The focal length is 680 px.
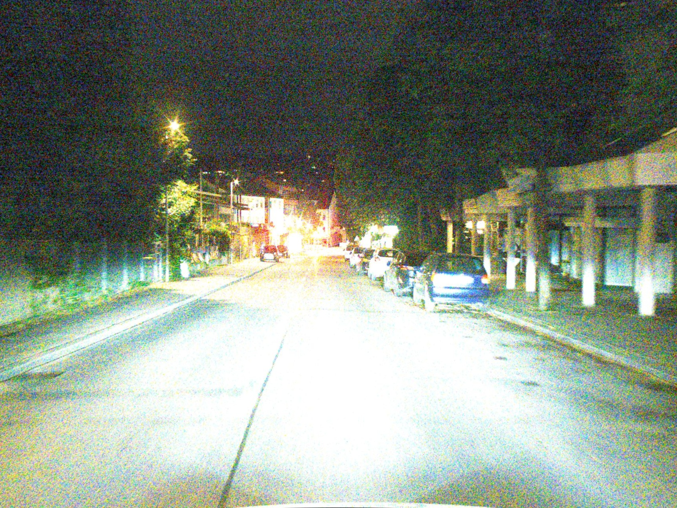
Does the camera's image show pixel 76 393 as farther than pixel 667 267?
No

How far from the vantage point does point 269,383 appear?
302 inches

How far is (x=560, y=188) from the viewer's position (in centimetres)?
1733

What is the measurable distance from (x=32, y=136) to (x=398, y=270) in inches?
460

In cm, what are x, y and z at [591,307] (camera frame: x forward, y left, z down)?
(1582, -585, 119)

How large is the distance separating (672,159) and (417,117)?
13372mm

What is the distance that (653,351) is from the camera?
9.73 metres

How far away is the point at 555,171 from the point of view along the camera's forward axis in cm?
1724

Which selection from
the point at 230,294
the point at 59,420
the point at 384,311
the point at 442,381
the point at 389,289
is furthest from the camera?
the point at 389,289

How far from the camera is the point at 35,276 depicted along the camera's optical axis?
517 inches

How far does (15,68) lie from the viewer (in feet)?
43.3

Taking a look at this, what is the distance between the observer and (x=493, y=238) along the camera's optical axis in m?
33.6

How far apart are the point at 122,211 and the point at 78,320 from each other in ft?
25.9

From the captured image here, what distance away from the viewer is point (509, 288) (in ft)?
74.3

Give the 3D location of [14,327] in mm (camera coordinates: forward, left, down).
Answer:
(12144, 5761, 1242)

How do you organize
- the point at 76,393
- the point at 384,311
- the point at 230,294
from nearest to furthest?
the point at 76,393 → the point at 384,311 → the point at 230,294

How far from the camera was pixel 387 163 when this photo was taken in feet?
118

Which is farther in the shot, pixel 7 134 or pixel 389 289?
pixel 389 289

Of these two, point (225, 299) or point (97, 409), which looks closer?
point (97, 409)

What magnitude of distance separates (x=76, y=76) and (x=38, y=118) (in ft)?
3.89

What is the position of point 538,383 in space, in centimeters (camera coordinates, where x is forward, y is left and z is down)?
(773, -227, 140)

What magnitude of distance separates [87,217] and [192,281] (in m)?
9.61

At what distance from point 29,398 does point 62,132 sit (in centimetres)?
861
